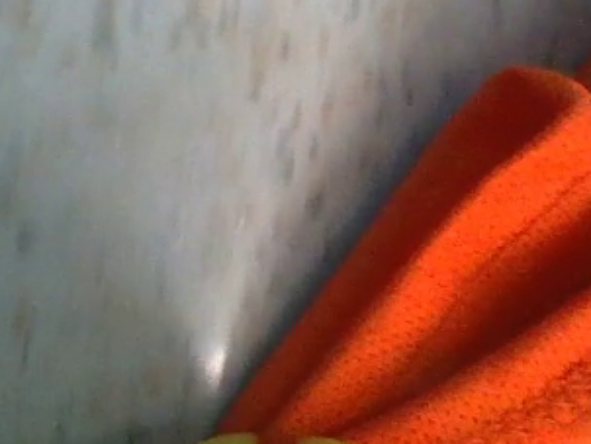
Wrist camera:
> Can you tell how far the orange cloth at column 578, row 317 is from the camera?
3.8 in
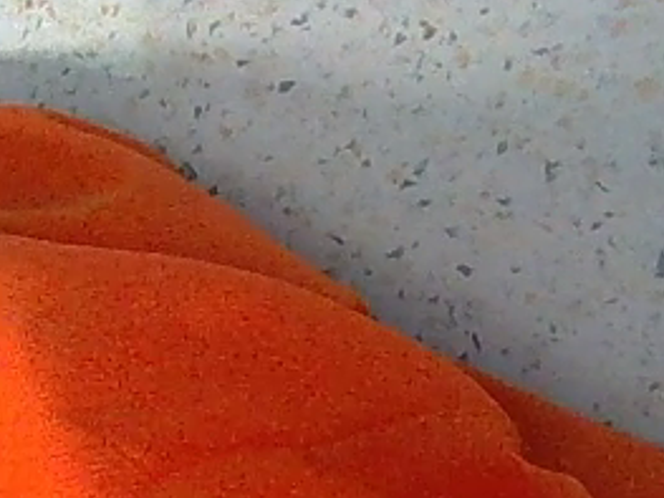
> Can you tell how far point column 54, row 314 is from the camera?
6.2 in
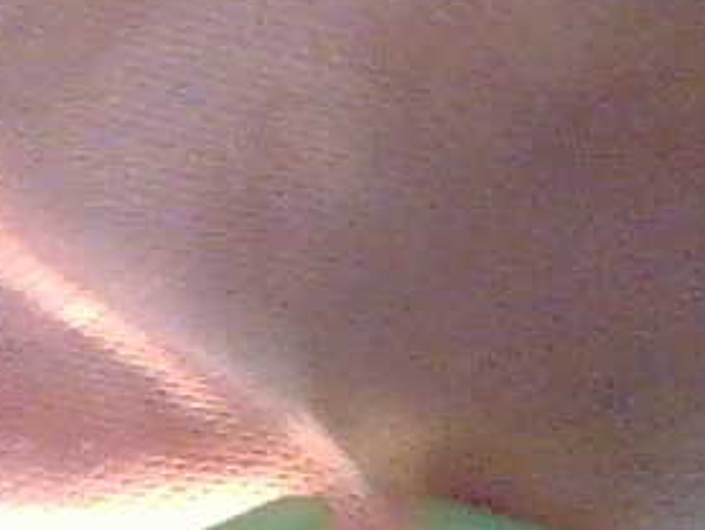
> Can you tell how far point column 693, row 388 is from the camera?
3.9 in
